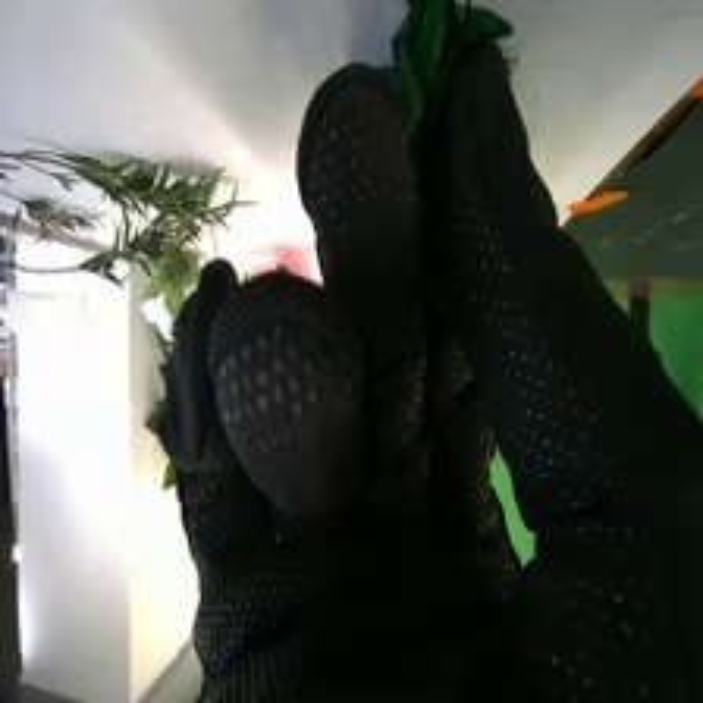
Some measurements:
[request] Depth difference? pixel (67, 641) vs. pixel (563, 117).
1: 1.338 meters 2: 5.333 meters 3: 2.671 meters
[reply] 3: 2.671 meters
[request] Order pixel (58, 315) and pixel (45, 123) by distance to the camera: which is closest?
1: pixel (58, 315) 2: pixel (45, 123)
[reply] 2: pixel (45, 123)
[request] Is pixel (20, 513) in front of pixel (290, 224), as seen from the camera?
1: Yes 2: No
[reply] 2: No
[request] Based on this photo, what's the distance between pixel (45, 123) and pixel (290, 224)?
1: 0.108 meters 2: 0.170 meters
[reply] 1: 0.108 meters
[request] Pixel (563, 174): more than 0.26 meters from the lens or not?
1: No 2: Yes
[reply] 1: No
